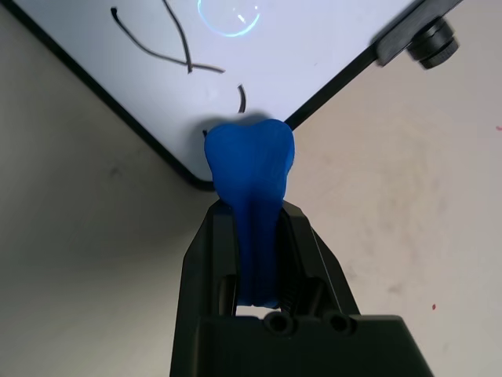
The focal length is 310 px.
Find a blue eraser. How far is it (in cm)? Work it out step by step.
Position in the image: (251, 176)
Edges: (249, 124), (249, 305)
Size in the image = 305 - 124 = 181 px
True size: about 7.0 cm
Depth = focal length * true size / size in the image = 310 * 7.0 / 181 = 12.0 cm
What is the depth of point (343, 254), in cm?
17.7
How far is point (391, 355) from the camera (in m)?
0.062
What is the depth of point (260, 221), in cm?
11.7
